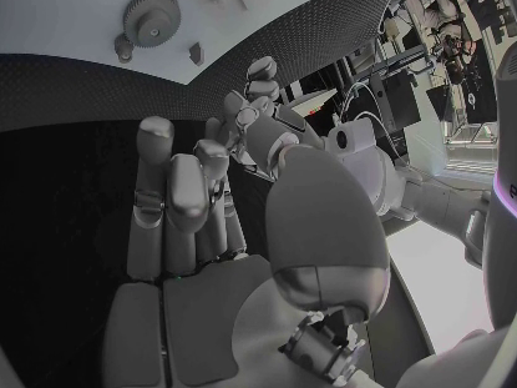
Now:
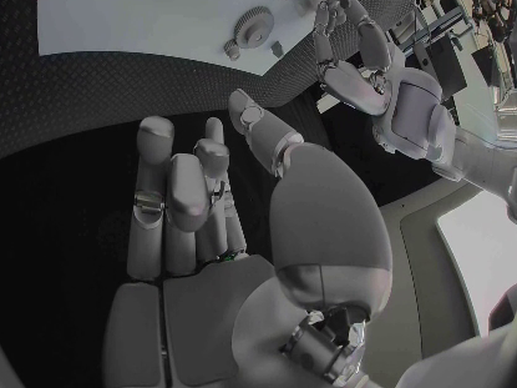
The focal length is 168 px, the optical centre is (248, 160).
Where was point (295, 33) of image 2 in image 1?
[223, 34]
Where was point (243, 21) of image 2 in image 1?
[132, 7]
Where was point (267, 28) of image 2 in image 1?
[168, 20]
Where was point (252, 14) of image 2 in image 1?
out of view
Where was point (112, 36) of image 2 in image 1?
out of view
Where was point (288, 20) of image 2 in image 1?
[208, 15]
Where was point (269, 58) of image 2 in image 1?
[186, 63]
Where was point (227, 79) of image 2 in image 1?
[136, 84]
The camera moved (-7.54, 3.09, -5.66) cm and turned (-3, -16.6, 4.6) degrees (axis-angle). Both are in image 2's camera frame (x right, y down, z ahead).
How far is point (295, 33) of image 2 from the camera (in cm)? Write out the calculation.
Match in image 1: (223, 34)
Lens distortion: too large to triangulate
Estimated depth ≈ 27.8 cm
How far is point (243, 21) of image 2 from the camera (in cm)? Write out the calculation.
Match in image 1: (132, 7)
Lens distortion: too large to triangulate
Estimated depth ≈ 18.6 cm
